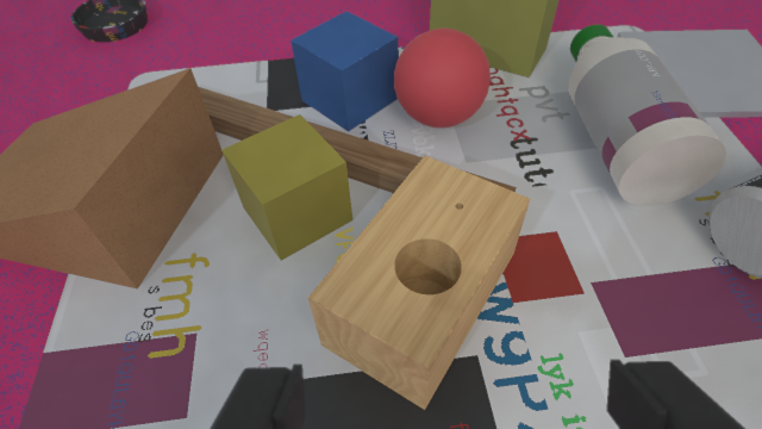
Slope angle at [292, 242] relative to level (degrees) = 90°
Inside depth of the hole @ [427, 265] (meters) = 0.038 metres
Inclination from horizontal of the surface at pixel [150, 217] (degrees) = 90°
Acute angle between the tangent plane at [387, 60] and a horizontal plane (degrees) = 90°
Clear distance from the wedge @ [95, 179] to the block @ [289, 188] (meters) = 0.034 metres
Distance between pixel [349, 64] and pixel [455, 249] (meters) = 0.157 metres
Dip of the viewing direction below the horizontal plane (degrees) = 51°
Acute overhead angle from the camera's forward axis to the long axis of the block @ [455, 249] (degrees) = 35°
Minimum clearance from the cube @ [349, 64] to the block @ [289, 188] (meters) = 0.047 metres
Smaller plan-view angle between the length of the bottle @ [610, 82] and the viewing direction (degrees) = 2°
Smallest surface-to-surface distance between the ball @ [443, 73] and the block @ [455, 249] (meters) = 0.060 metres
